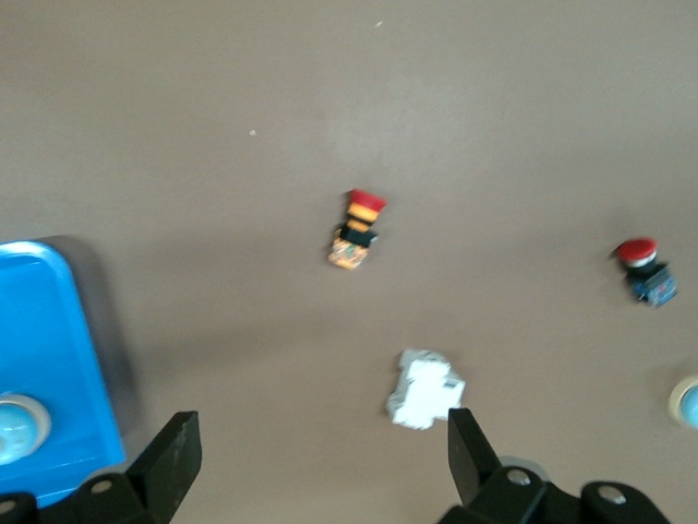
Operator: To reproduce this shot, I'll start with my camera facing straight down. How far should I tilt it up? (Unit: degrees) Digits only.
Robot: 13
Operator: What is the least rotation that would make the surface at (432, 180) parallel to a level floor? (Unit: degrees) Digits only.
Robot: 0
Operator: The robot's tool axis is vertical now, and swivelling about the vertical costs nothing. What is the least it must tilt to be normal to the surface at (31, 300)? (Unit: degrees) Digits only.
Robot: 1
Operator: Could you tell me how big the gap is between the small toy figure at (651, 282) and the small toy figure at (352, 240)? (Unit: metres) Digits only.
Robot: 0.290
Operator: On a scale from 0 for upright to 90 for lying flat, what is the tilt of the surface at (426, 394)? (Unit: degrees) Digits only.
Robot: 88
